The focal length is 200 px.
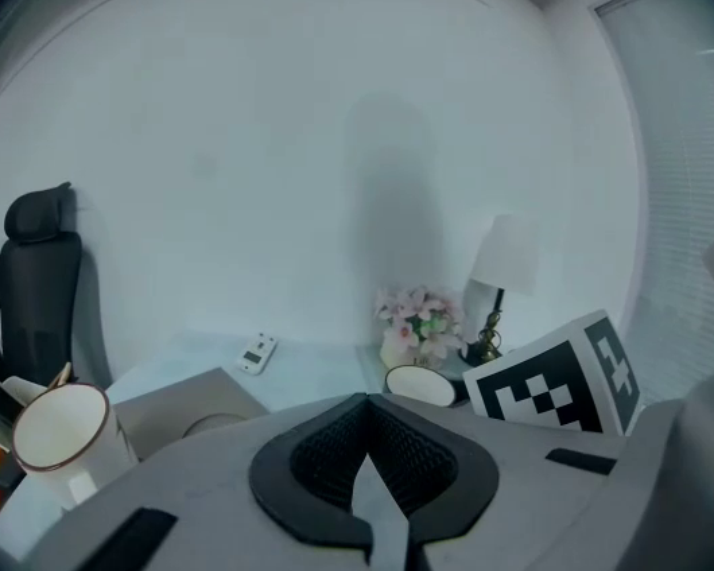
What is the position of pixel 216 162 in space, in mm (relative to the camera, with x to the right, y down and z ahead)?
(-302, -268, 356)

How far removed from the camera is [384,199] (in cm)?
43.3

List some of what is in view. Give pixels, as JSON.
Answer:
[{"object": "office chair", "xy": [37, 290]}]

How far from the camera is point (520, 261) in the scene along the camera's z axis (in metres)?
0.389

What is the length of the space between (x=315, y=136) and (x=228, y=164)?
195 millimetres

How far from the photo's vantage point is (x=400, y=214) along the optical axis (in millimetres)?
446

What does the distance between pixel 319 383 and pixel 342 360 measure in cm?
9.4

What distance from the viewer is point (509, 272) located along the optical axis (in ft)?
1.295

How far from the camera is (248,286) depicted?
1.385 ft

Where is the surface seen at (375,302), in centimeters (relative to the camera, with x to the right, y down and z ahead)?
(4.3, 4.0, 47.5)

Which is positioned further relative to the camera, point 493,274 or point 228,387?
point 493,274

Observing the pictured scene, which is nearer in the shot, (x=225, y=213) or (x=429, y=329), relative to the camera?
(x=429, y=329)

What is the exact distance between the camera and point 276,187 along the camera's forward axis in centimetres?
39.2

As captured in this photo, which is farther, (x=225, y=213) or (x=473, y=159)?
(x=473, y=159)

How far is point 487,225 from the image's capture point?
19.07 inches

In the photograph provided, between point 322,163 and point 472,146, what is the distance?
390 millimetres

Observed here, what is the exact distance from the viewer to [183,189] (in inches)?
13.90

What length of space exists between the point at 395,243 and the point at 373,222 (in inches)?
2.65
